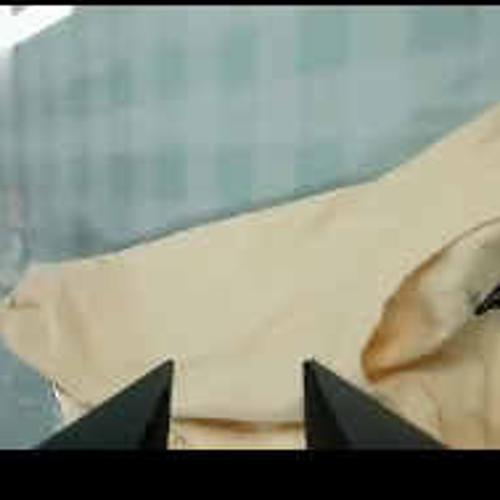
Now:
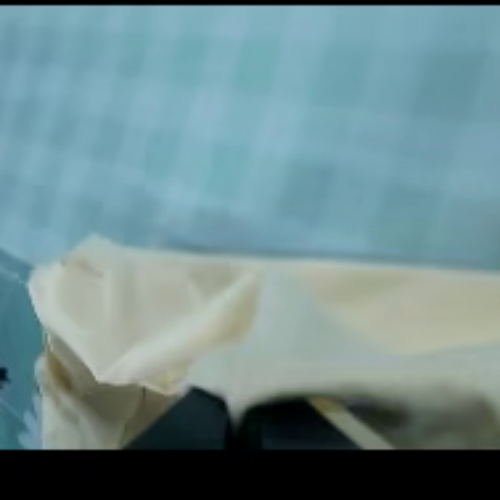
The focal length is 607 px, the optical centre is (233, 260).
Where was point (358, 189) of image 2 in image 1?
[201, 158]
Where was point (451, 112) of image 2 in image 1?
[239, 72]
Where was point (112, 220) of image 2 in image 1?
[63, 239]
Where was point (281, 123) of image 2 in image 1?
[141, 118]
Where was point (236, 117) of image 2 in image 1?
[113, 124]
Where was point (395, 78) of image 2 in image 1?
[198, 54]
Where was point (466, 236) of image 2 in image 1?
[276, 175]
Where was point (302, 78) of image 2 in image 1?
[143, 75]
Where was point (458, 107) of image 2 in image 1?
[243, 65]
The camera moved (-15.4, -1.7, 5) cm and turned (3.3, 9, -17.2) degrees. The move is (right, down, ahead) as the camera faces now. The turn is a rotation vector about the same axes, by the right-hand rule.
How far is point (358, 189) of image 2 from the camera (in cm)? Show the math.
Same point in image 1: (201, 158)
Lens distortion: small
Without the rotation = (201, 158) rotated by (-3.3, -9, 17.2) degrees = (133, 173)
Parallax in x = 133 - 358 = -225 px
Pixels from centre = 133 - 233 = -100 px
Depth = (focal length * move right - pixels from centre * move ahead) / parallax = (607 * (-15.4) - (-100) * 5) / (-225) = (-9347.8 - (-500)) / (-225) = -8847.8 / (-225) = 39.3 cm
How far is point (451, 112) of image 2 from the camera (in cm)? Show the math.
Same point in image 1: (239, 72)
Lens distortion: small
Without the rotation = (239, 72) rotated by (-3.3, -9, 17.2) degrees = (195, 105)
Parallax in x = 195 - 451 = -256 px
Pixels from centre = 195 - 233 = -38 px
Depth = (focal length * move right - pixels from centre * move ahead) / parallax = (607 * (-15.4) - (-38) * 5) / (-256) = (-9347.8 - (-190)) / (-256) = -9157.8 / (-256) = 35.8 cm
